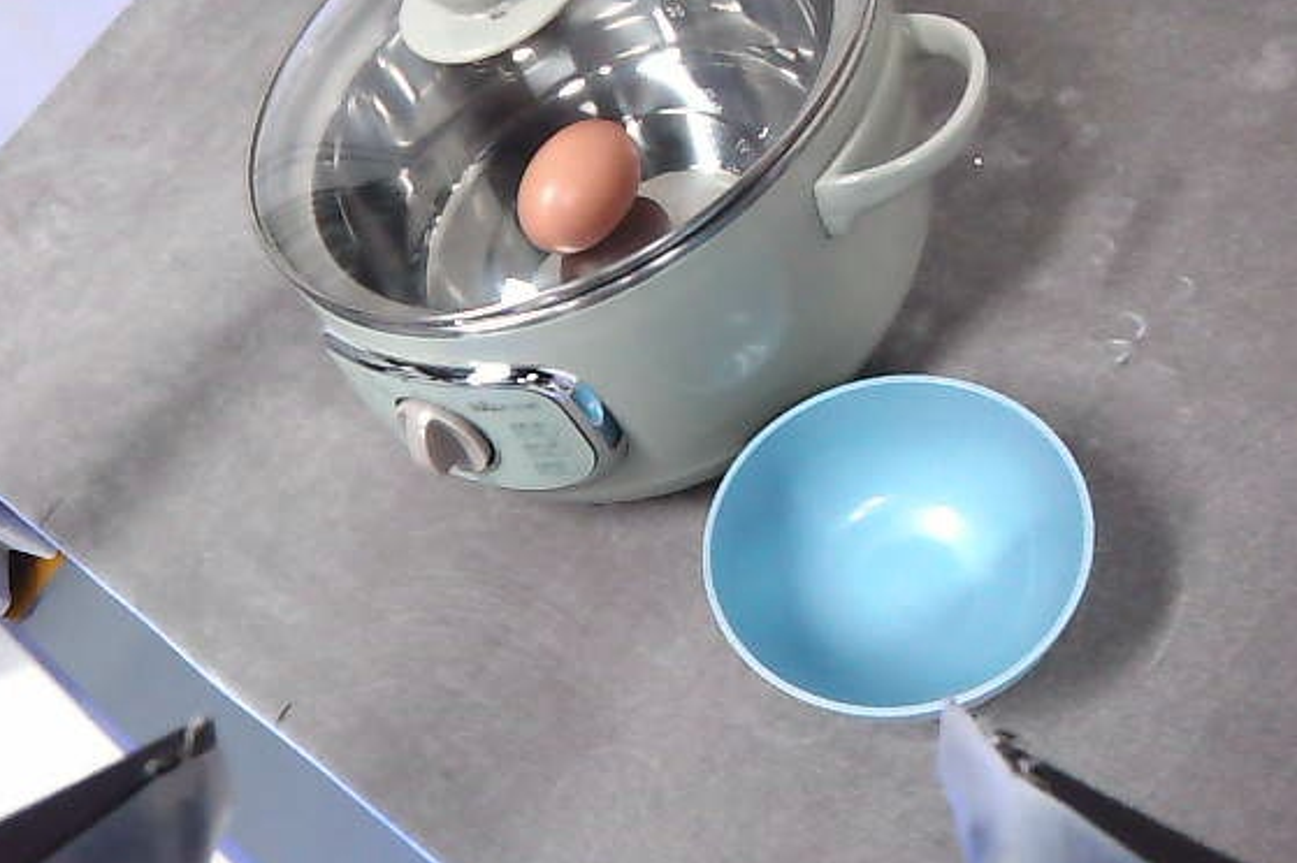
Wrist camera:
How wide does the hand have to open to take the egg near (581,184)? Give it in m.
0.058
